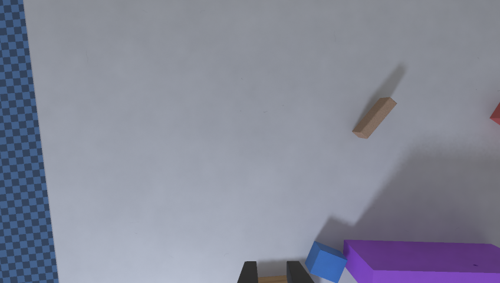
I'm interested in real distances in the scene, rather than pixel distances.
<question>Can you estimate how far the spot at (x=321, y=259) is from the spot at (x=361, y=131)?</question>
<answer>15.8 cm.</answer>
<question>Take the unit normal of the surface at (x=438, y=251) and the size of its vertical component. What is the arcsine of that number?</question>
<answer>0°.</answer>
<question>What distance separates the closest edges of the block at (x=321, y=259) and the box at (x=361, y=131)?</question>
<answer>14.1 cm.</answer>
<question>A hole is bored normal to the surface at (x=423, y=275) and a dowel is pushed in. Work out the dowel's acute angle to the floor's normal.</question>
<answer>0°.</answer>
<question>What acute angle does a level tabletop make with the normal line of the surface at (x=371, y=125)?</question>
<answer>89°.</answer>
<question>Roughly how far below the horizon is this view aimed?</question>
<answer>85°.</answer>
